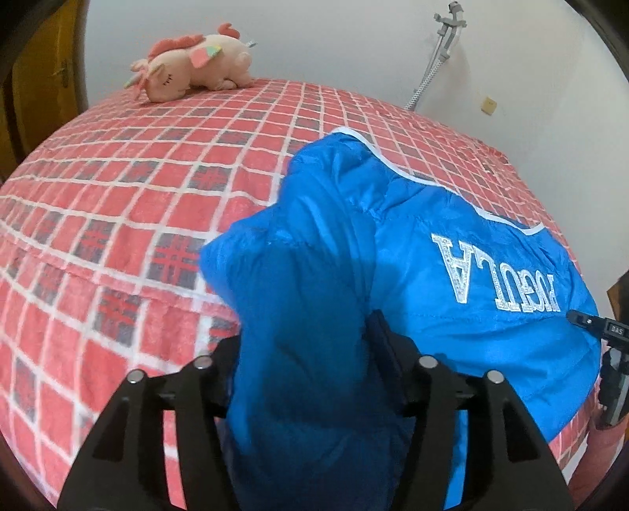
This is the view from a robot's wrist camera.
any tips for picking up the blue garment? pinch a fold of fabric and lift slowly
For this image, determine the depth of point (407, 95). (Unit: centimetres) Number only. 87.0
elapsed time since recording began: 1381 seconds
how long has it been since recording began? 1381 seconds
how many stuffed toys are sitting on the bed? just one
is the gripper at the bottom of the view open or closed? the gripper is open, with its jaws spread apart.
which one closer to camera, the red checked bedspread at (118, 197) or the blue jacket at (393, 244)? blue jacket
